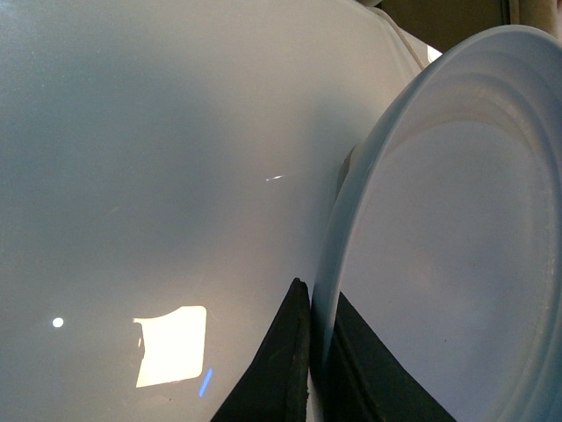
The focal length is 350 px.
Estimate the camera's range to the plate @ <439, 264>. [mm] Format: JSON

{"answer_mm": 143}

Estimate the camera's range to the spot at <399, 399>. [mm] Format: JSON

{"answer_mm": 61}

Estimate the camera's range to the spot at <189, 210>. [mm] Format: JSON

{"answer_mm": 339}

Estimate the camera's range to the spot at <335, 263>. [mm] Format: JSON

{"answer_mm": 83}

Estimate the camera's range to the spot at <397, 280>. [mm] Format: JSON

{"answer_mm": 130}

